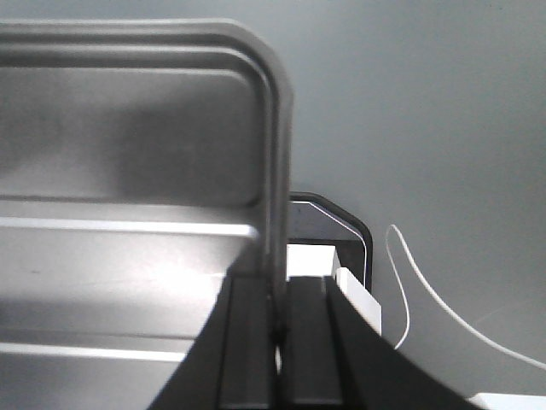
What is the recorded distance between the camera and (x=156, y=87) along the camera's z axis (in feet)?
0.442

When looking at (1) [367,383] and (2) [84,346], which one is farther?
(2) [84,346]

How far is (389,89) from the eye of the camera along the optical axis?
3.210 ft

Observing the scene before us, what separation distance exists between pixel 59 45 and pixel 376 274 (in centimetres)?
93.5

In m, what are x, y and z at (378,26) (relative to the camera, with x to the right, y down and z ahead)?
(0.262, -0.400, 1.034)

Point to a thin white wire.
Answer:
(400, 284)

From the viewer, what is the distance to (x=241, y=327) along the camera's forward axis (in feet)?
0.319

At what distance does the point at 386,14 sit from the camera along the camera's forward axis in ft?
3.399

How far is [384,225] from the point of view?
1003 millimetres

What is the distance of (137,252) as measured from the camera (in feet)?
0.489

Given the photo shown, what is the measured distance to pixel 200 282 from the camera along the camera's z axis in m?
0.150

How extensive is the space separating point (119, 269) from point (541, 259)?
0.656 metres

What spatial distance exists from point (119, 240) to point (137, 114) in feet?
0.148

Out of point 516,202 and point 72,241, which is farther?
point 516,202

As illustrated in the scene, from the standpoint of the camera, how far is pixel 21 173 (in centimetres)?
14.8

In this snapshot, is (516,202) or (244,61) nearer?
(244,61)

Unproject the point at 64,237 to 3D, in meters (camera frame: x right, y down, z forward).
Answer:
(-0.073, 0.017, 0.150)
